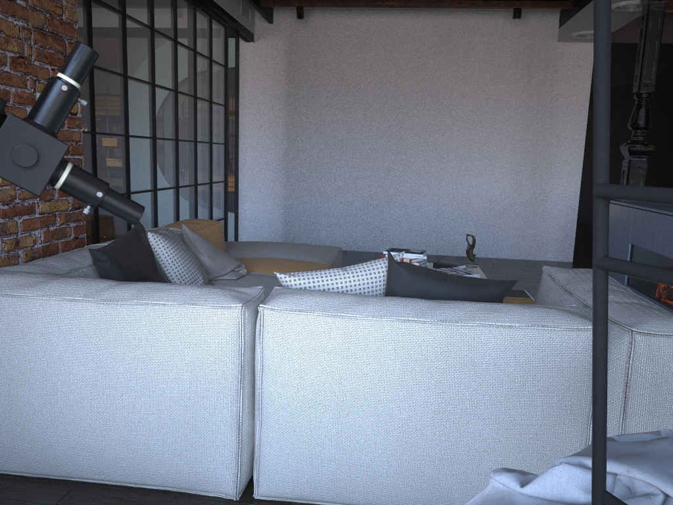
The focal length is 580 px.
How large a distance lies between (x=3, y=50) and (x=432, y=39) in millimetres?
5077

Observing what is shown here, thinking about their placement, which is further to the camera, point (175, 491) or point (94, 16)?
point (94, 16)

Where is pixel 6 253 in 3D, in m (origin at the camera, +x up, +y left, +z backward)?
(0.01, 1.35, -2.39)

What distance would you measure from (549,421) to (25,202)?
2.22 meters

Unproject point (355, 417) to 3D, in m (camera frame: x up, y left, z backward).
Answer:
(-0.48, -0.06, -1.74)

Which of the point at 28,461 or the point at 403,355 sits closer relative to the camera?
the point at 403,355

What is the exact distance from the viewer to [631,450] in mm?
710

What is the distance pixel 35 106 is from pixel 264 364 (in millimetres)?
1378

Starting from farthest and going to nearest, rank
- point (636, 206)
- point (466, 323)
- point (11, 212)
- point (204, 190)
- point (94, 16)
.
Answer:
point (204, 190) > point (636, 206) > point (94, 16) > point (11, 212) > point (466, 323)

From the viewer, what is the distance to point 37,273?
2.03 m

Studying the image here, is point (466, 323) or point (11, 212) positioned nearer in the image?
point (466, 323)

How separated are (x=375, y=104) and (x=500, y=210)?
1886mm

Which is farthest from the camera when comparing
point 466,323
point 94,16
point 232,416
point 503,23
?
point 503,23

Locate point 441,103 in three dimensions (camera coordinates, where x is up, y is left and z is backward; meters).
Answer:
(1.73, -1.19, -6.59)

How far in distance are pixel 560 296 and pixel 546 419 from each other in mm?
680

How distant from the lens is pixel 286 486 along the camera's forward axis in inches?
72.5

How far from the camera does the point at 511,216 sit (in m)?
6.71

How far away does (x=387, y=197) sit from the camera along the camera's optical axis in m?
6.83

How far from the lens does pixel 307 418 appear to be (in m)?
1.77

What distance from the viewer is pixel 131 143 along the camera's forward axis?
387 cm

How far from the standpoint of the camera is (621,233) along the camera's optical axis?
427 cm

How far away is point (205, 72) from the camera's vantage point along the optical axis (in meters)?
5.21

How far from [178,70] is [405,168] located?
3007 millimetres
